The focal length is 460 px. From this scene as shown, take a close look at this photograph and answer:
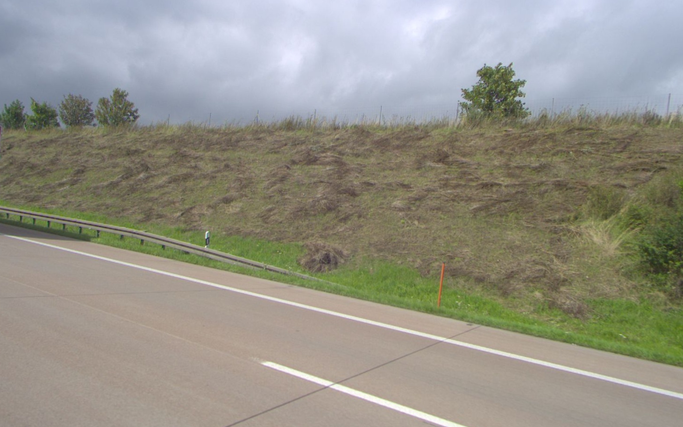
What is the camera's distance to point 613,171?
1994 centimetres

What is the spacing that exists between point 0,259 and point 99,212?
1801 cm

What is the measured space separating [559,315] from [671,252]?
137 inches

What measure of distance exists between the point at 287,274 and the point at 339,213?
299 inches

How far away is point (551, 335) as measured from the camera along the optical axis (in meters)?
9.90

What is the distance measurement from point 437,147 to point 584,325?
48.4 ft

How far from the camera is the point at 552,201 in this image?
61.1ft

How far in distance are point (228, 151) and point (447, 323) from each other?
25.4 meters

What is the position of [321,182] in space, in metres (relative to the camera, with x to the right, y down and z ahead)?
(-1.08, -1.55, 24.50)

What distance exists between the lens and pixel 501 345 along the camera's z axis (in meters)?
8.15

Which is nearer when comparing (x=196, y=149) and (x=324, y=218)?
(x=324, y=218)

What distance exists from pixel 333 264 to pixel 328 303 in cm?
687

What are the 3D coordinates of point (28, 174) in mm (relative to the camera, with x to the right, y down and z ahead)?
(-25702, -3067, 37015)

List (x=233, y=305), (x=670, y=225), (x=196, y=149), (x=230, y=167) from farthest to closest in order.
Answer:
(x=196, y=149) → (x=230, y=167) → (x=670, y=225) → (x=233, y=305)

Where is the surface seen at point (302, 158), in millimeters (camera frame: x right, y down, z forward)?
(-2393, -3239, 28310)

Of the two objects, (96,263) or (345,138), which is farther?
(345,138)

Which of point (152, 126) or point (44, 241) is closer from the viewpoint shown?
point (44, 241)

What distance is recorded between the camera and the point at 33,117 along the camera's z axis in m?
58.0

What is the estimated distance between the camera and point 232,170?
28724 mm

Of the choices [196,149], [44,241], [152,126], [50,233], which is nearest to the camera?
[44,241]

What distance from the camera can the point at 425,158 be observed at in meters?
24.6

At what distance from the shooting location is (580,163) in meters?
21.1

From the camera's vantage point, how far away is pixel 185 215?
24.2 m
